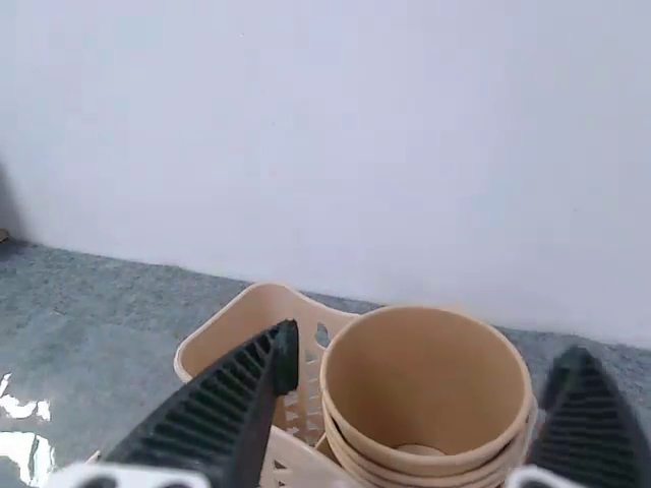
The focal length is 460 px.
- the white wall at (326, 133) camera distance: 38.2 centimeters.
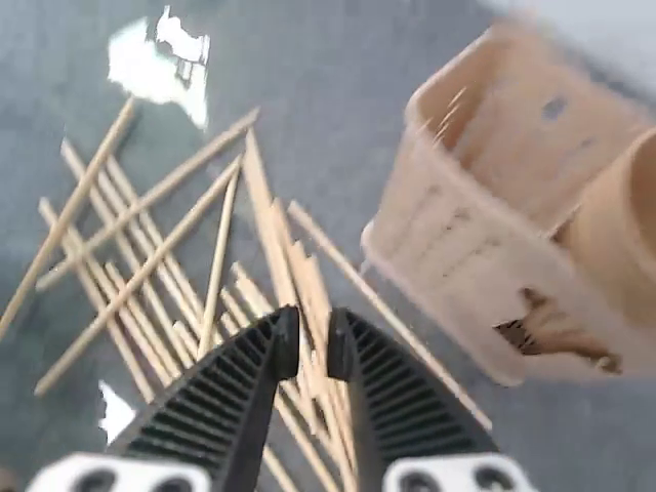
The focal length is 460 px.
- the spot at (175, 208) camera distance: 32.4 centimeters.
